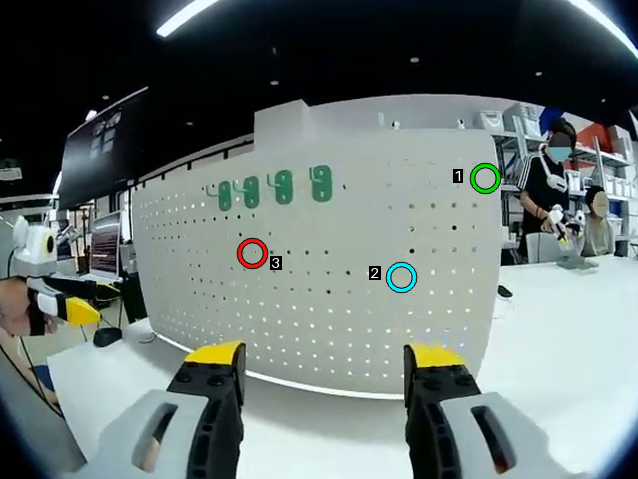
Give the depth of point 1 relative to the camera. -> About 21.5 cm
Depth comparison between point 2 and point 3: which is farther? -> Point 3
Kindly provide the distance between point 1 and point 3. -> About 32.5 cm
